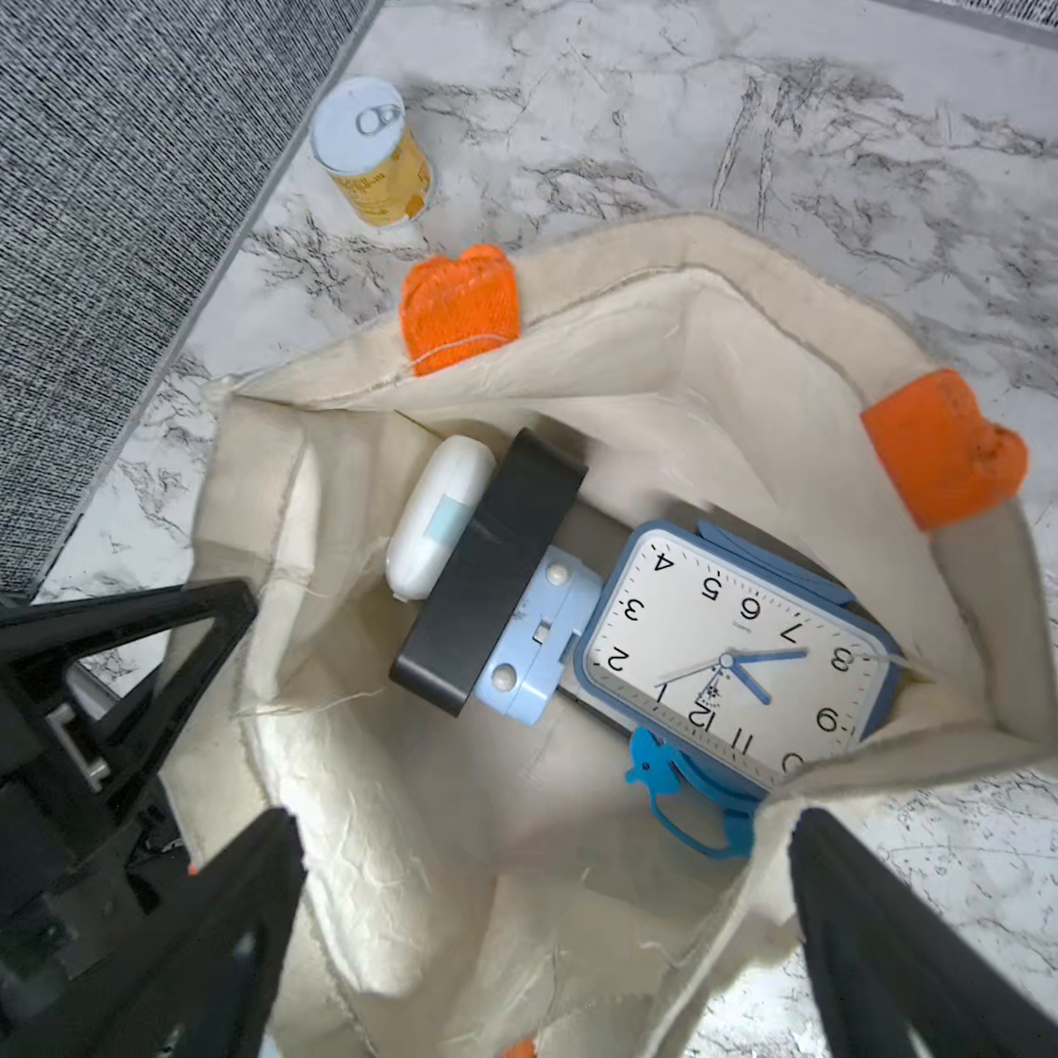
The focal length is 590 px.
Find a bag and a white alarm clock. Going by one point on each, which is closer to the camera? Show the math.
Bag: at (646, 358), depth: about 21.9 cm
White alarm clock: at (723, 644), depth: about 29.6 cm
Depths: 21.9 < 29.6
Closer: bag
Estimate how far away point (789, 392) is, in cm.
18.5
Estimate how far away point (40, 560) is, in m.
0.530
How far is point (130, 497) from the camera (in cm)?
48.7
